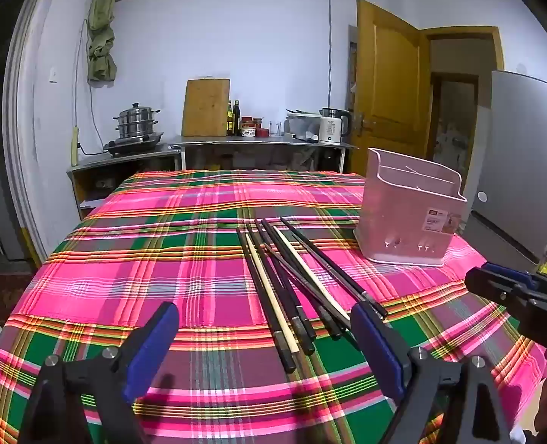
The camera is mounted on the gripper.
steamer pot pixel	(136, 124)
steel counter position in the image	(259, 141)
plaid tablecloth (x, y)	(153, 263)
